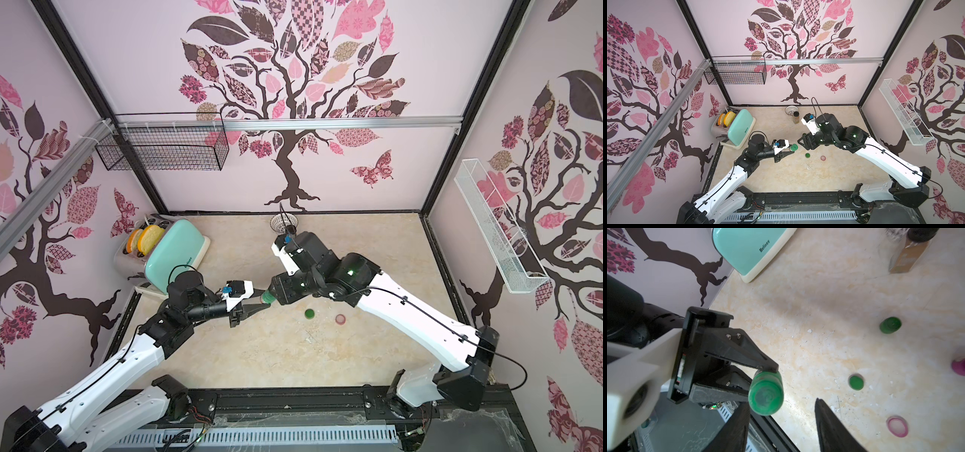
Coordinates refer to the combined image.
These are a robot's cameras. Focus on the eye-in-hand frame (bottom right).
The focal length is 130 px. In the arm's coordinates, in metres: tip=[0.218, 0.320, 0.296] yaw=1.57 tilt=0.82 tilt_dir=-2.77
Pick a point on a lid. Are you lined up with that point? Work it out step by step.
Lid: pixel (765, 396)
Going straight down, the gripper lands at: (818, 385)
Offset right in the picture ≈ -0.022 m
Offset up in the picture ≈ 0.005 m (measured in the arm's xy plane; from this camera angle, the point appears below the landing spot)
Picture right, in the arm's axes = (cos(yaw), sin(yaw)) = (cos(1.57), sin(1.57)) = (0.001, 1.000)
Picture up, in the arm's axes = (-sin(yaw), cos(yaw)) = (-1.000, 0.001)
Move = offset right × picture right + offset up × picture up = -0.022 × (0.001, 1.000) + 0.005 × (-1.000, 0.001) = (-0.005, -0.022) m
Target = tip + move = (0.218, 0.320) + (-0.005, -0.022) = (0.213, 0.298) m
Length of the move = √((-0.005)² + (-0.022)²) = 0.023 m
Lined up (within 0.02 m)? 0.023 ≥ 0.02, so no
